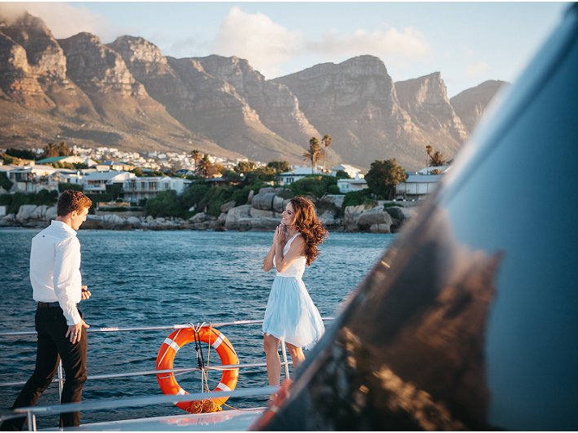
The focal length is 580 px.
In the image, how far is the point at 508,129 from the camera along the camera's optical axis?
0.88m

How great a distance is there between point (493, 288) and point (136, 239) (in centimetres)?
7741

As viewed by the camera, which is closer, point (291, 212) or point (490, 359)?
point (490, 359)

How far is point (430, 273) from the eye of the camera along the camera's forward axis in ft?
2.97

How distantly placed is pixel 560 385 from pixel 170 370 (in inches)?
170

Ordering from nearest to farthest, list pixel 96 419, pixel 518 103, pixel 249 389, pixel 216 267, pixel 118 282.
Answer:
pixel 518 103
pixel 249 389
pixel 96 419
pixel 118 282
pixel 216 267

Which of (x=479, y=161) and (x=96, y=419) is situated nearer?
(x=479, y=161)

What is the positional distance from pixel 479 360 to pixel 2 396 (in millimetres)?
14460

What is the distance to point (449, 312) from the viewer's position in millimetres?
892

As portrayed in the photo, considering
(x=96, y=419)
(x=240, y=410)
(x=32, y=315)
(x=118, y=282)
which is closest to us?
(x=240, y=410)

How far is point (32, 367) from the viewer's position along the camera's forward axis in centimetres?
1560

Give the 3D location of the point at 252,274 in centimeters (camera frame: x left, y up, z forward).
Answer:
(264, -423, 4209)

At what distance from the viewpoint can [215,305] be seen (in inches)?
1143

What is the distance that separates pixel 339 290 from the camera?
3404 cm

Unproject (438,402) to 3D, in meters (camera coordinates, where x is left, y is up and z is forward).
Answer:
(-0.23, -0.29, 0.91)

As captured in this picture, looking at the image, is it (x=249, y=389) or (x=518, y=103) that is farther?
(x=249, y=389)

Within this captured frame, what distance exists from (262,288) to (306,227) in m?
31.5

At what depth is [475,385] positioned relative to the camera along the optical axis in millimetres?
895

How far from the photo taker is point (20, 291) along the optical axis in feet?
107

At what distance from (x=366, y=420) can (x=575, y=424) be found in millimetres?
313

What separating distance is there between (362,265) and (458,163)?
45.9 metres

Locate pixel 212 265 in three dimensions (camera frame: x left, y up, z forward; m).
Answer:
(6.14, -3.99, 46.83)

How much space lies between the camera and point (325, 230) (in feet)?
15.5
